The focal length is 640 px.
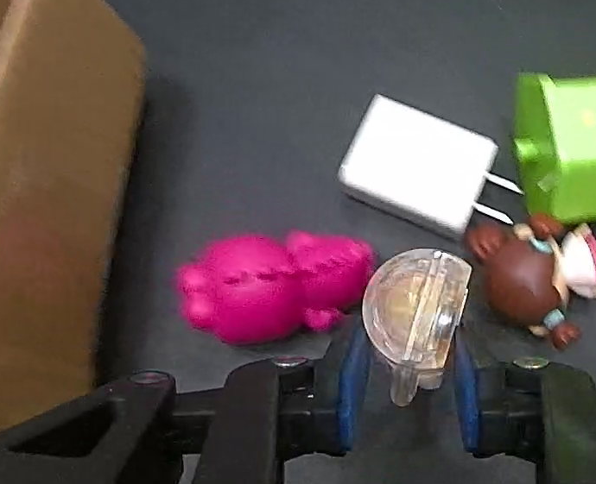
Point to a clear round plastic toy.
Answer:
(417, 304)

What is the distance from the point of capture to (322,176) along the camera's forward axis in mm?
259

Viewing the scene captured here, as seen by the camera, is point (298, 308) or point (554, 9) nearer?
point (298, 308)

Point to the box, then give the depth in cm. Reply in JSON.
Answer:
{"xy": [33, 162], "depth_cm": 19.1}

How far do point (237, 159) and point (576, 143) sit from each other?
138mm

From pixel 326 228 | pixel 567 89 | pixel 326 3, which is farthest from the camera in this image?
pixel 326 3

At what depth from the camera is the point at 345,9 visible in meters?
0.28

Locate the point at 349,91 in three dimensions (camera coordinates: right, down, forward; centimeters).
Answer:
(2.1, -6.3, 26.7)

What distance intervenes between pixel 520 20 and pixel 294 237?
14.1 centimetres

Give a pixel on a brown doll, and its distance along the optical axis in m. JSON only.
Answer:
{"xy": [538, 279], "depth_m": 0.207}

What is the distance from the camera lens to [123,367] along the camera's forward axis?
25.3 cm

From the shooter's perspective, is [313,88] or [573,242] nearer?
[573,242]

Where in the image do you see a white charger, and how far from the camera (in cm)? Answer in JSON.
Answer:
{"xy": [417, 162], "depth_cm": 23.2}

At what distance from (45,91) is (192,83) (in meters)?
0.10

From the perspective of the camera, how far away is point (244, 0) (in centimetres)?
28.9

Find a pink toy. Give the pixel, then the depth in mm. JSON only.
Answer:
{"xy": [270, 283], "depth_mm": 215}

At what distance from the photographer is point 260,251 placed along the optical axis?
8.59 inches

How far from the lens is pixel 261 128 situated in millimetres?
269

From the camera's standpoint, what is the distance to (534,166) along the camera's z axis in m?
0.22

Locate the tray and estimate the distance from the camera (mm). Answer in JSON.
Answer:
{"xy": [309, 24], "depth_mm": 279}

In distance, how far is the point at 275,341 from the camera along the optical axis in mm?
243

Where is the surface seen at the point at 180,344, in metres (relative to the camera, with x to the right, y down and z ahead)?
(-0.047, 0.041, 0.252)

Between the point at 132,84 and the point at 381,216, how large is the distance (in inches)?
4.35
